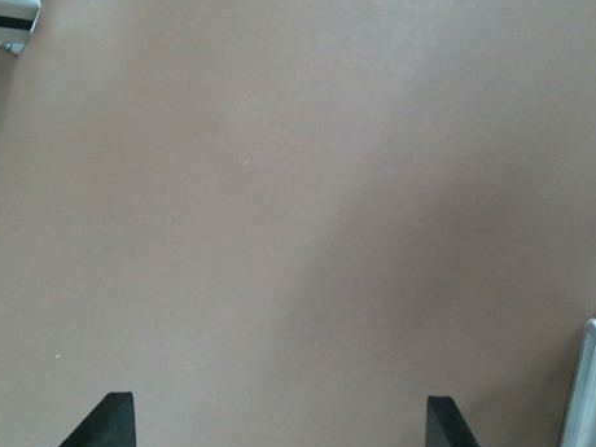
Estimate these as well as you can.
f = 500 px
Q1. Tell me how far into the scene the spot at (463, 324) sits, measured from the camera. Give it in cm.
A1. 45.3 cm

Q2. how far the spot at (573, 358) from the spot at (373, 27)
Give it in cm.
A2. 33.8 cm

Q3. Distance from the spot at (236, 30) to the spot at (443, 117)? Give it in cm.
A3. 18.9 cm

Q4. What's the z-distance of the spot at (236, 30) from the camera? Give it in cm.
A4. 42.8 cm

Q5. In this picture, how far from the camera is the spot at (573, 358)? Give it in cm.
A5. 43.8 cm

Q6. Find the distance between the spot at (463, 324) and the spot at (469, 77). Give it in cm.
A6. 21.8 cm

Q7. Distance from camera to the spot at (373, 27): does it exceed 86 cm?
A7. No

